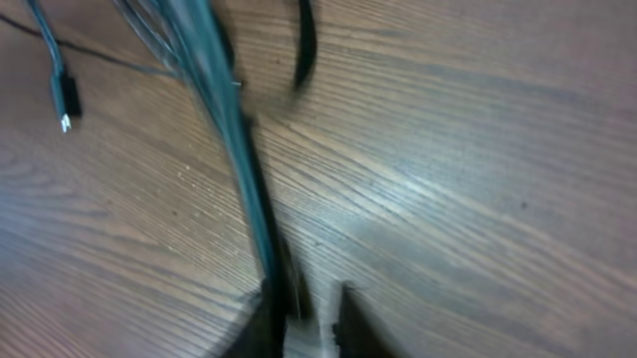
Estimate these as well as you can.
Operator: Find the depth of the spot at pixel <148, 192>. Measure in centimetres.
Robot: 32.7cm
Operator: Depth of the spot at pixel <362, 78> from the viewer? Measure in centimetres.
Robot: 30.2cm
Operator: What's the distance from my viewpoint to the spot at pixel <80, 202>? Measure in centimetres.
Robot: 34.2cm
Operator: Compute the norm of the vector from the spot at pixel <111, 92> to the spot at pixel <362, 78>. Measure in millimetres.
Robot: 275mm
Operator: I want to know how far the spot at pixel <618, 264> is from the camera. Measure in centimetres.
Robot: 24.2cm
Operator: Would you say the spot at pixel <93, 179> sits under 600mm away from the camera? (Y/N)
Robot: Y
